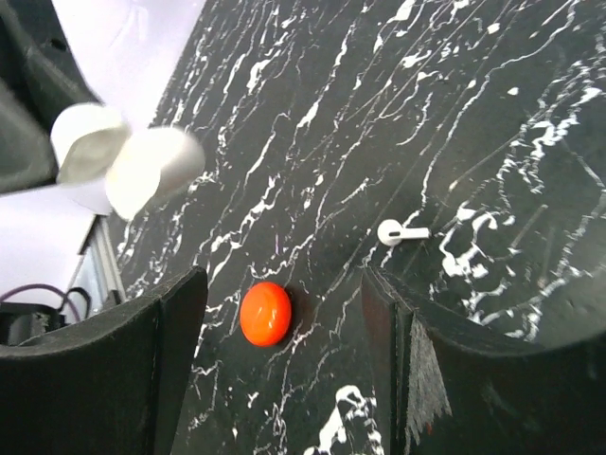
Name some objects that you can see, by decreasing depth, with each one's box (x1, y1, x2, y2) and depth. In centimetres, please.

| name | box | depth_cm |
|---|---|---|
| red ball | [240, 282, 292, 347] | 28.0 |
| small white plastic part | [377, 219, 431, 246] | 23.0 |

